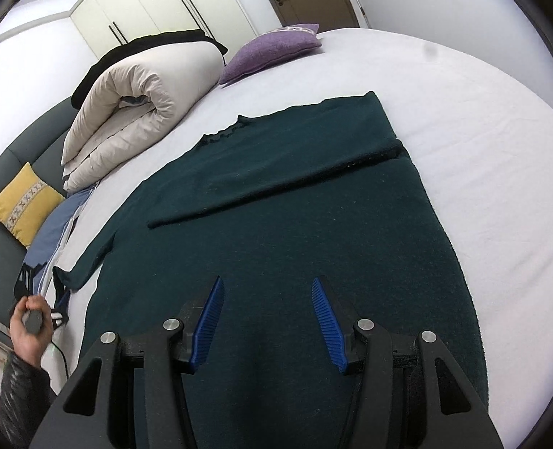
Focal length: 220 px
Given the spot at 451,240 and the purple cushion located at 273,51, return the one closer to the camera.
The spot at 451,240.
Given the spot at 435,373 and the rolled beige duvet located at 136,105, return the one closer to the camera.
The spot at 435,373.
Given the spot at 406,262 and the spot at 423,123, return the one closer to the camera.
The spot at 406,262.
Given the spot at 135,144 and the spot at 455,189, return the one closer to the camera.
The spot at 455,189.
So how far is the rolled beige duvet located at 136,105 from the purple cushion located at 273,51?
Approximately 52.7 cm.
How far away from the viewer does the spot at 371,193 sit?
Approximately 17.6 cm.
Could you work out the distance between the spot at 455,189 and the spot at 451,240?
Approximately 5.5 cm.
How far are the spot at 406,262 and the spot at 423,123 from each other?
Approximately 19.6 cm.
